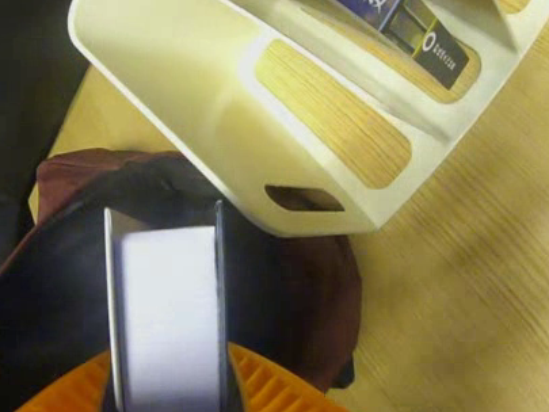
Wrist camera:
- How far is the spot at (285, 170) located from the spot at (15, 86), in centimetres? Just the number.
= 45.2
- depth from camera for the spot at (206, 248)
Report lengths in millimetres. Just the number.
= 131
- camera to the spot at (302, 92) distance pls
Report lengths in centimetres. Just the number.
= 36.2
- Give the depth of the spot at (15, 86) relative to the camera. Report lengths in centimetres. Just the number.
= 51.3
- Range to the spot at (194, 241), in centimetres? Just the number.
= 13.1
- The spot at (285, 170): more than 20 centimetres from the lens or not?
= Yes.
